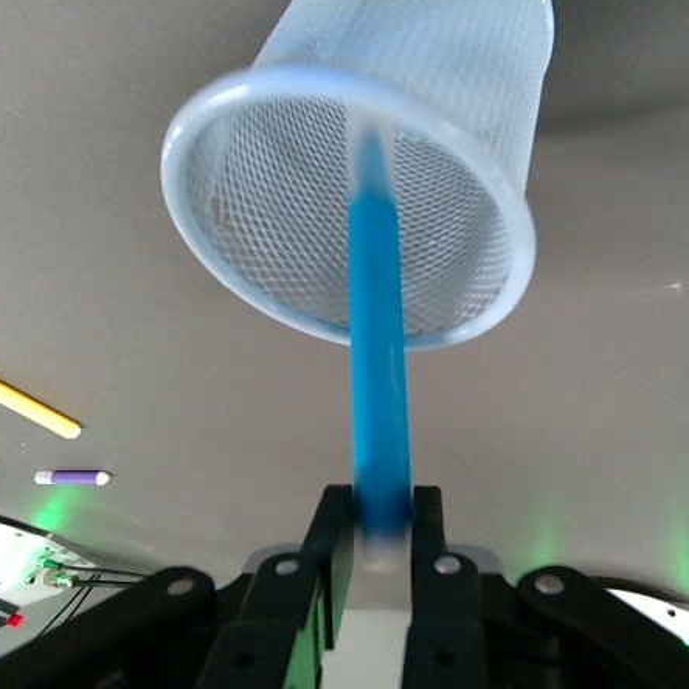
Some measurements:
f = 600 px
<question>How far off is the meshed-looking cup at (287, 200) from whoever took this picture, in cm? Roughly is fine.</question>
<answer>18 centimeters</answer>
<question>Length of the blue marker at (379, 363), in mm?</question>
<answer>97 millimeters</answer>
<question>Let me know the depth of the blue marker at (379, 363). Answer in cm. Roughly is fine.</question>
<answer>13 centimeters</answer>
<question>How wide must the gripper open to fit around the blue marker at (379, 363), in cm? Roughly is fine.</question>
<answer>1 centimeter</answer>
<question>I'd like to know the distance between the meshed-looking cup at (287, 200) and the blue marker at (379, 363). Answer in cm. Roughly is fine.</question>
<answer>7 centimeters</answer>
